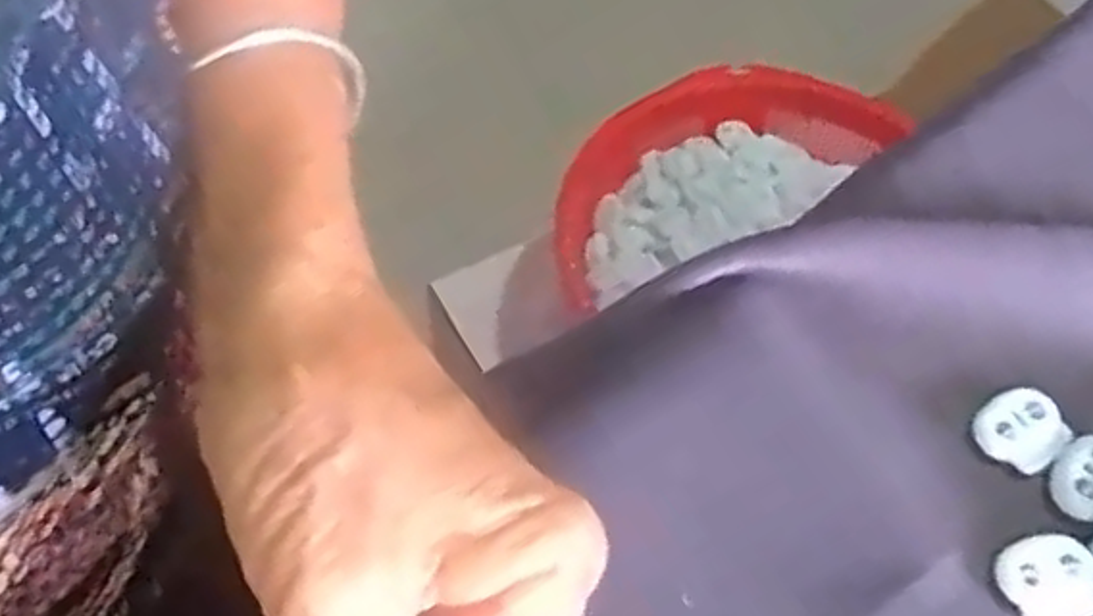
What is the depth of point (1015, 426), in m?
0.28
